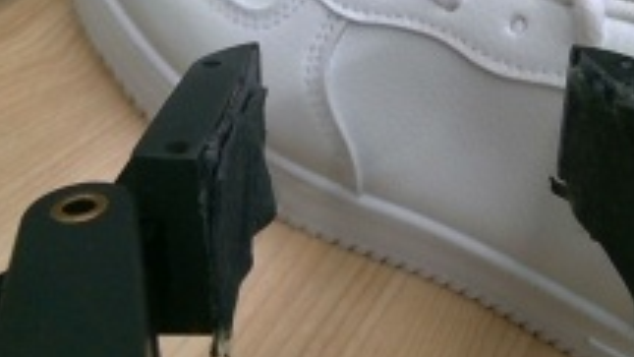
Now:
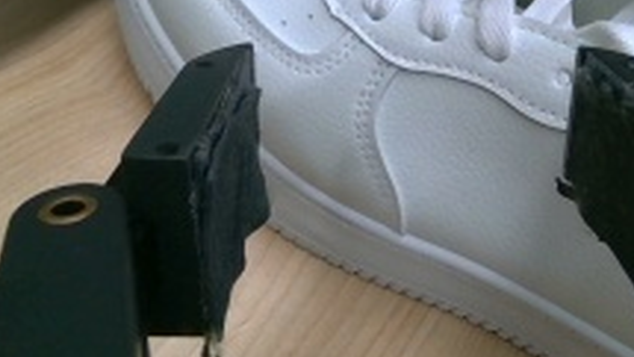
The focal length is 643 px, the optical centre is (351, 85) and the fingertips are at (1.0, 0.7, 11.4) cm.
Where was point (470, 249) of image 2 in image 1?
[430, 207]
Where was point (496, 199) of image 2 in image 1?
[454, 154]
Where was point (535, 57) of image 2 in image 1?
[487, 4]
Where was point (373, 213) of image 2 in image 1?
[327, 173]
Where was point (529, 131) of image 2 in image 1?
[484, 83]
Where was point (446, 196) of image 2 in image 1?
[402, 153]
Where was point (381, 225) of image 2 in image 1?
[337, 185]
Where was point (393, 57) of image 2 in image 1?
[343, 9]
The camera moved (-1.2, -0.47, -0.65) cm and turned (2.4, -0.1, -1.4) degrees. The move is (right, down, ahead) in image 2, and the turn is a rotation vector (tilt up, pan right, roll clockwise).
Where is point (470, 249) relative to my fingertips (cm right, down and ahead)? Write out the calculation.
Match in image 1: (430, 207)
Lens distortion: small
Without the rotation = (430, 207) rotated by (-2.4, 0.1, 1.4) degrees = (428, 237)
Shift in x = 428 - 470 = -42 px
Pixels from centre = 428 - 351 = 77 px
Depth = (focal length * move right - pixels from centre * move ahead) / shift = (643 * (-1.2) - 77 * (-0.65)) / (-42) = (-771.6 - (-50.05)) / (-42) = -721.55 / (-42) = 17.2 cm
Right of the camera = (x - centre x) * depth / focal length = (470 - 351) * 17.2 / 643 = 3.2 cm
Down from the camera = (y - centre y) * depth / focal length = (249 - 85) * 17.2 / 643 = 4.4 cm
Offset = (right, down, depth) - fingertips = (3.2, 4.4, 17.2) - (1.0, 0.7, 11.4) = (2.2, 3.7, 5.8) cm
Between the fingers? no
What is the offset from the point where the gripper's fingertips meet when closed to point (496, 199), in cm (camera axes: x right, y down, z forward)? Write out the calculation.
Match in image 1: (454, 154)
Lens distortion: small
Without the rotation = (454, 154) rotated by (-2.4, 0.1, 1.4) degrees = (454, 184)
Shift in x = 454 - 496 = -42 px
Pixels from centre = 454 - 351 = 103 px
Depth = (focal length * move right - pixels from centre * move ahead) / shift = (643 * (-1.2) - 103 * (-0.65)) / (-42) = (-771.6 - (-66.95)) / (-42) = -704.65 / (-42) = 16.8 cm
Right of the camera = (x - centre x) * depth / focal length = (496 - 351) * 16.8 / 643 = 3.8 cm
Down from the camera = (y - centre y) * depth / focal length = (199 - 85) * 16.8 / 643 = 3.0 cm
Offset = (right, down, depth) - fingertips = (3.8, 3.0, 16.8) - (1.0, 0.7, 11.4) = (2.8, 2.3, 5.4) cm
Between the fingers? no
